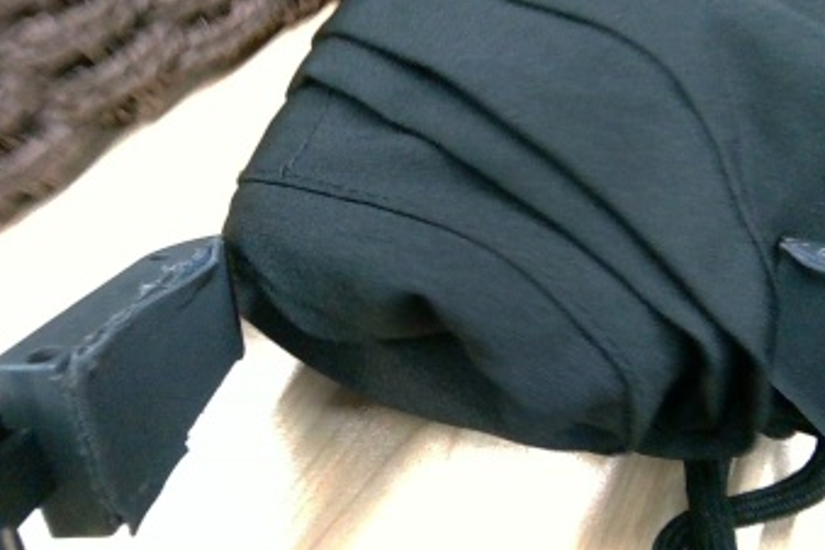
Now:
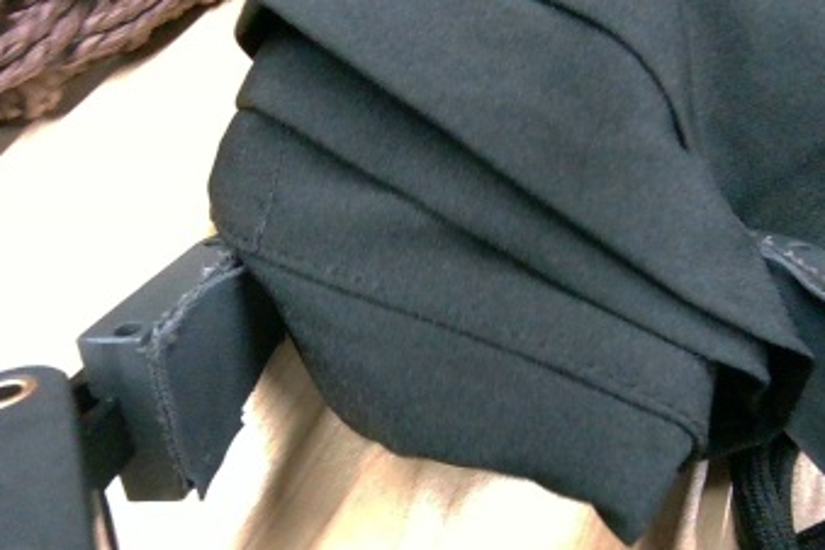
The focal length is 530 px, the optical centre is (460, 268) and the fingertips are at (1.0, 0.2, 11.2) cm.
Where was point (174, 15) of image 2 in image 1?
[259, 33]
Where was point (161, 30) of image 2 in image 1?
[249, 47]
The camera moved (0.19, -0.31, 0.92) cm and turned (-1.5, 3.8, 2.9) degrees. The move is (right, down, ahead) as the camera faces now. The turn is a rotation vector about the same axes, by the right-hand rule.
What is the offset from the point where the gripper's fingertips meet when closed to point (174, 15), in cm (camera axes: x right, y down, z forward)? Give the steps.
Same point in image 1: (259, 33)
Lens distortion: small
Without the rotation = (259, 33) rotated by (1.5, -3.8, -2.9) degrees = (202, 21)
Disparity in x = 202 - 174 = 28 px
Pixels from centre = 202 - 460 = -258 px
Depth = (focal length * move right - pixels from centre * move ahead) / disparity = (530 * 0.19 - (-258) * 0.92) / 28 = (100.7 - (-237.36)) / 28 = 338.06 / 28 = 12.1 cm
Right of the camera = (x - centre x) * depth / focal length = (174 - 460) * 12.1 / 530 = -6.5 cm
Down from the camera = (y - centre y) * depth / focal length = (15 - 268) * 12.1 / 530 = -5.8 cm
Offset = (right, down, depth) - fingertips = (-6.5, -5.8, 12.1) - (1.0, 0.2, 11.2) = (-7.5, -6.0, 0.9) cm
Between the fingers? no
